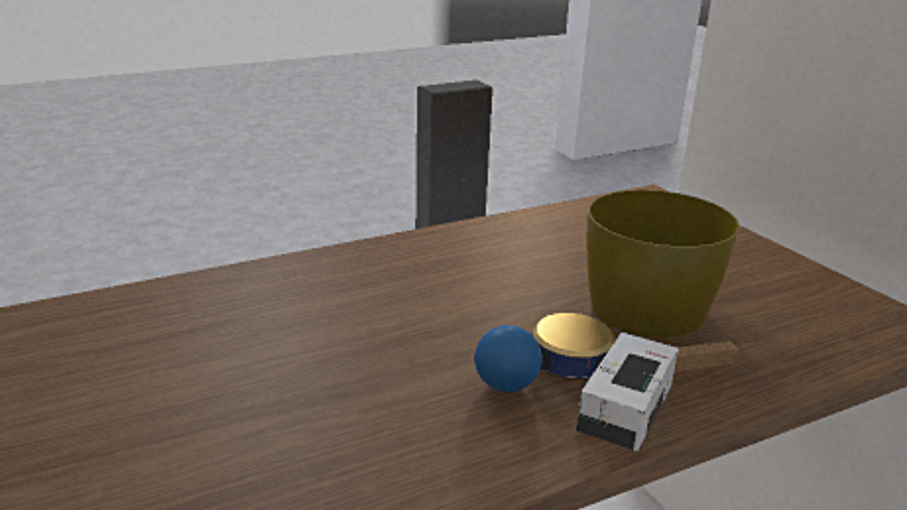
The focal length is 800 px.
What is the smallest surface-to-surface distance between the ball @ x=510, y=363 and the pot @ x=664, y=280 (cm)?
14 centimeters
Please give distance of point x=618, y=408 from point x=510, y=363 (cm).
11 centimeters
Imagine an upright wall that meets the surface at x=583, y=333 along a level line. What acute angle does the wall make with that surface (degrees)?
90 degrees
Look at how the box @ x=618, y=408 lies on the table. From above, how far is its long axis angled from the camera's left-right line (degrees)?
62 degrees
